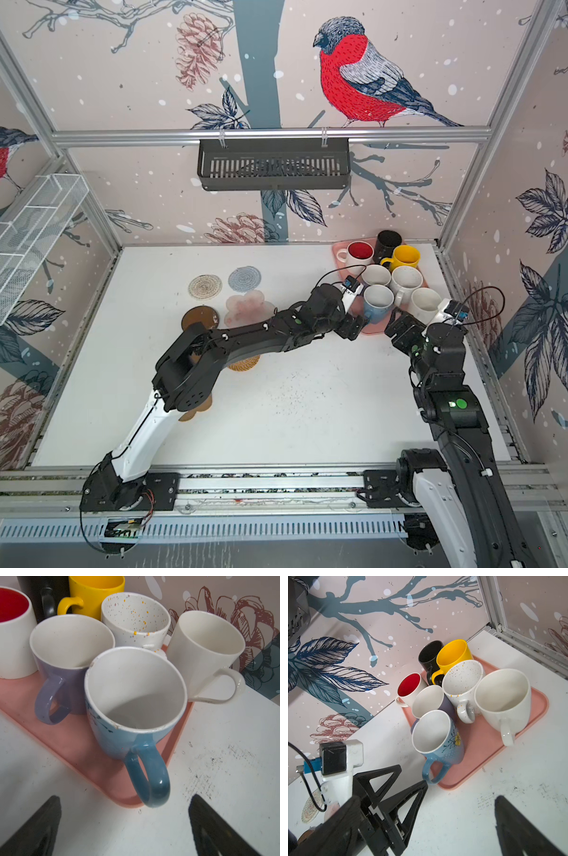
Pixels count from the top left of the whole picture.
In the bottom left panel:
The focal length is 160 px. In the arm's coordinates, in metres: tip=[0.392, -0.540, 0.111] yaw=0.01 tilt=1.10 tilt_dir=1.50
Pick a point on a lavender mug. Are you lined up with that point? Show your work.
Lavender mug: at (67, 670)
Spot straight below the gripper: (109, 816)
Gap right in the picture ≈ -0.050 m
Gap up in the picture ≈ 0.101 m
Picture right, in the arm's axes = (cos(yaw), sin(yaw)) = (cos(0.01), sin(0.01)) = (1.000, 0.010)
Picture up, in the arm's axes = (-sin(yaw), cos(yaw)) = (-0.010, 1.000)
Move = gap right * picture right + gap up * picture up = -0.050 * (1.000, 0.010) + 0.101 * (-0.010, 1.000) = (-0.051, 0.101) m
Target = tip + move = (0.392, -0.540) + (-0.051, 0.101) = (0.341, -0.439) m
Distance to move = sqrt((-0.051)^2 + 0.101^2) = 0.113 m
Lined up (within 0.02 m)? 0.113 >= 0.02, so no
